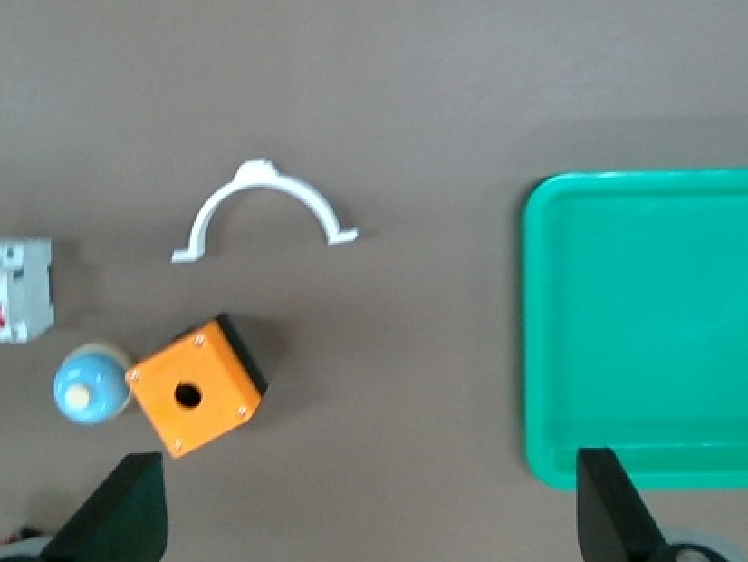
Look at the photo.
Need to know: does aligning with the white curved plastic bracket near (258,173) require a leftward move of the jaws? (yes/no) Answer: Yes.
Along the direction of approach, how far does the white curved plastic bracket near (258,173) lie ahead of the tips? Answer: Around 0.409 m.
